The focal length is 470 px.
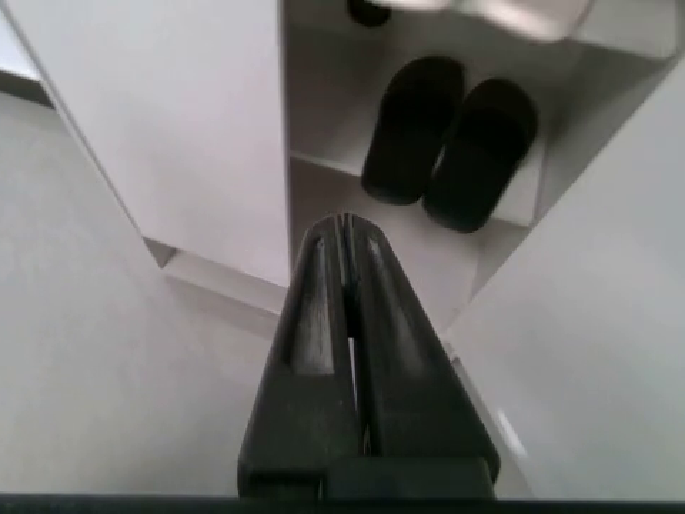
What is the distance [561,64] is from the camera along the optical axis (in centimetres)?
62.5

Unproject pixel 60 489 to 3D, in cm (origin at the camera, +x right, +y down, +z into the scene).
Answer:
(-46.2, 38.1, 73.2)

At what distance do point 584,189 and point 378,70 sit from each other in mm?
345

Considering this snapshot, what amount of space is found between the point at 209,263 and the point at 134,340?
0.201 meters

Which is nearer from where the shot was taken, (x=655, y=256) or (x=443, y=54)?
(x=655, y=256)

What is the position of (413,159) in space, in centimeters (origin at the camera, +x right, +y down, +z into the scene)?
(8.4, -11.9, 57.3)

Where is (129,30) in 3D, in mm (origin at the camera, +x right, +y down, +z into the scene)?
(-187, -198, 395)

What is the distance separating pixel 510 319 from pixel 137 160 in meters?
0.496

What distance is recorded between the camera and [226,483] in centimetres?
78.5

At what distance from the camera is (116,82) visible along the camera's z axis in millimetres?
456

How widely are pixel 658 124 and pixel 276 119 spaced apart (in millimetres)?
301

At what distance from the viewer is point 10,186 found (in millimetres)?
973

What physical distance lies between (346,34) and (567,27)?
38.6 centimetres

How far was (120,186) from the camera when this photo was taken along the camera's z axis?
0.644 m

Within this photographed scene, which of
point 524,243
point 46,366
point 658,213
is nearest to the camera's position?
point 658,213

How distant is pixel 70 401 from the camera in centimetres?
81.1

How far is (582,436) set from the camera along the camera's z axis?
52.2 centimetres

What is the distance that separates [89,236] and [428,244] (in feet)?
2.249

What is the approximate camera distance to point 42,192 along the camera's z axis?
0.973 meters

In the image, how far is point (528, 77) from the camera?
0.653 metres

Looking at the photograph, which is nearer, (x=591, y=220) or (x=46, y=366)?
(x=591, y=220)

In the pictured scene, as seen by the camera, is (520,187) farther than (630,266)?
Yes

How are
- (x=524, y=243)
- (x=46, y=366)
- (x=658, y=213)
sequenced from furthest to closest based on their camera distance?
(x=46, y=366), (x=524, y=243), (x=658, y=213)
